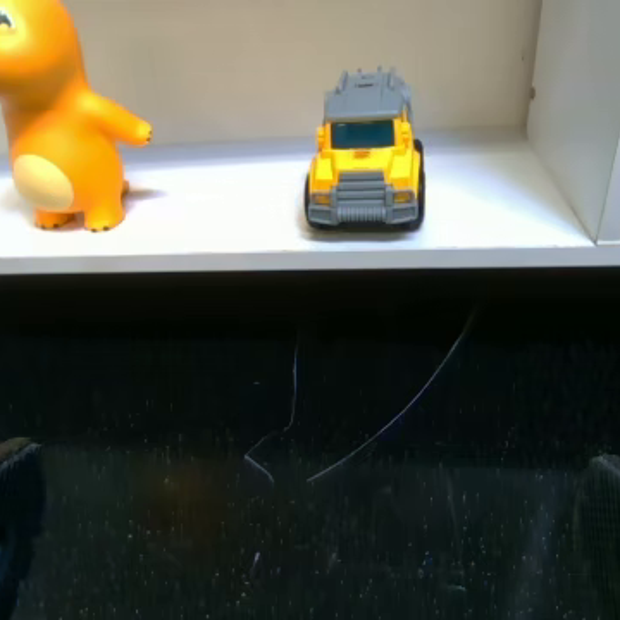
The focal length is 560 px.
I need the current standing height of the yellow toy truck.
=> Its top is 2.9 inches up.
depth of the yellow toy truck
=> I'd say 11.1 inches.
